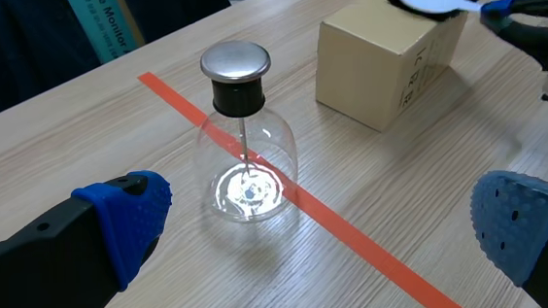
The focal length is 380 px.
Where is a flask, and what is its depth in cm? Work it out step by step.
Location: (242, 176)
Opposite edges: (199, 131), (291, 131)
Size in the image = 291 - 199 = 92 px
Actual size ≈ 7.7 cm
Distance = focal length × actual size / size in the image = 380 × 7.7 / 92 = 31.8 cm
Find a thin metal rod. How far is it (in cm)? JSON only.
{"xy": [242, 122], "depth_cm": 29.5}
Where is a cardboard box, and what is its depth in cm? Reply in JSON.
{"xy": [382, 52], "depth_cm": 37.1}
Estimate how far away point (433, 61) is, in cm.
44.5
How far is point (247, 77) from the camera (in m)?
0.256
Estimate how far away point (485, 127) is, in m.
0.432
